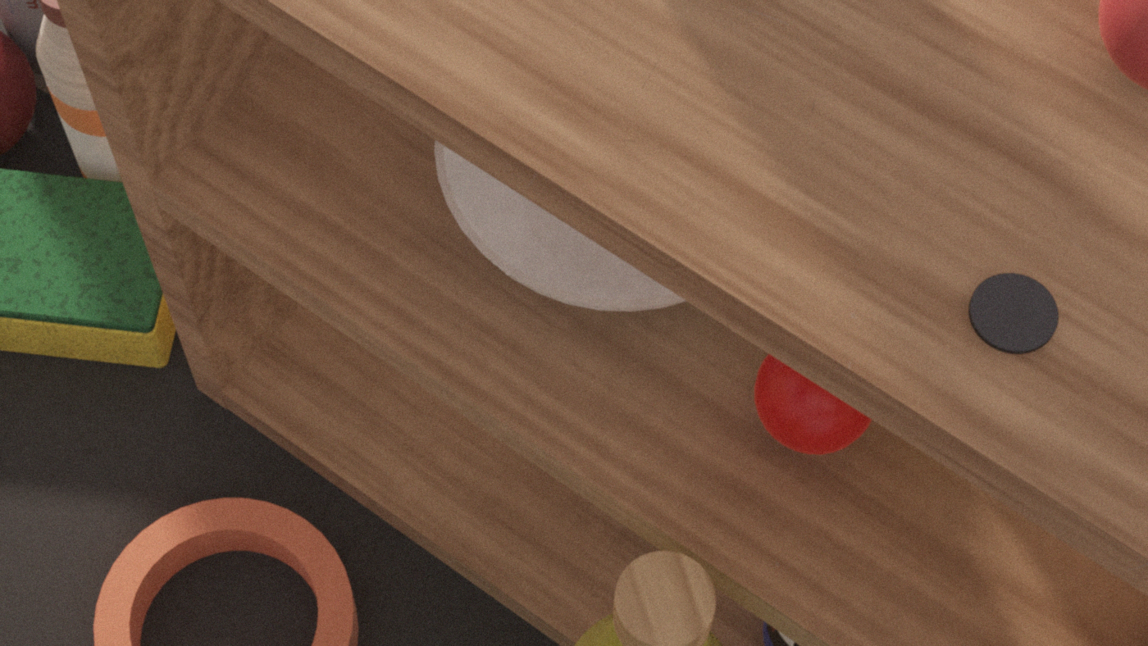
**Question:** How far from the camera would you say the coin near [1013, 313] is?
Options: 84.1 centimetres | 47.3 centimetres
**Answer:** 47.3 centimetres

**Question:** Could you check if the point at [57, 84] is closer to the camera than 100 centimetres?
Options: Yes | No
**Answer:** Yes

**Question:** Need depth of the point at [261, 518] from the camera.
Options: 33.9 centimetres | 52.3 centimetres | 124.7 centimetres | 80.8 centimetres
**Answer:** 80.8 centimetres

